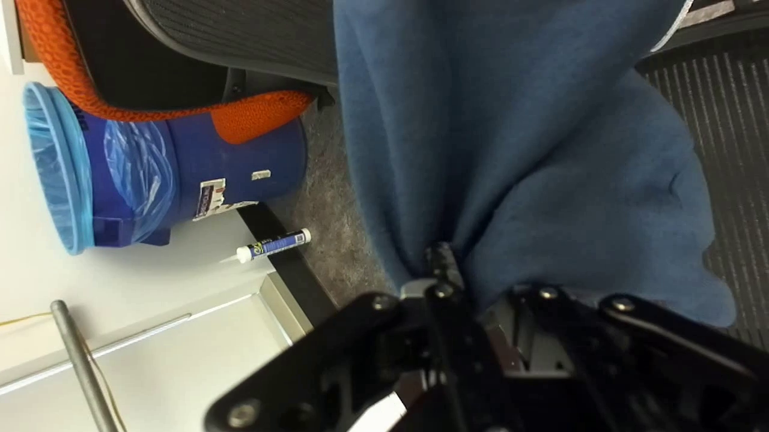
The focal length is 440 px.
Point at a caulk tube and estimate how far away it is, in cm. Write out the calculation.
Pixel: (268, 246)
Edges: (237, 256), (310, 234)
Apparent size = sqrt((310 - 237)^2 + (256 - 234)^2) = 76 px
True size ≈ 30.0 cm
Depth = focal length * true size / apparent size = 440 * 30.0 / 76 = 173.7 cm
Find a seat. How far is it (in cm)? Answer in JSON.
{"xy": [706, 71], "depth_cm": 51.0}
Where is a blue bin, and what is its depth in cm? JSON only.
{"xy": [113, 164], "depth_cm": 121.7}
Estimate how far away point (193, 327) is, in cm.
162.8
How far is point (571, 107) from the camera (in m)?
0.137
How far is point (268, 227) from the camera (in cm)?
185.9
